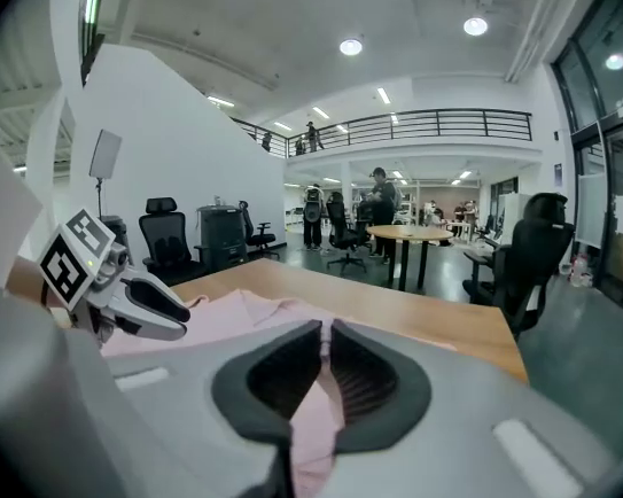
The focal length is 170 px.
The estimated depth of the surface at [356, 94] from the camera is 5.1 metres.
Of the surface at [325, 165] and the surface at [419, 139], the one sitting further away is the surface at [325, 165].
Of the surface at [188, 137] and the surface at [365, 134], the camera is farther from the surface at [365, 134].
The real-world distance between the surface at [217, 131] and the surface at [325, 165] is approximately 3.5 metres.
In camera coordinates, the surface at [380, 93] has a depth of 4.7 metres.
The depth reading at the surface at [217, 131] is 2.5 metres.
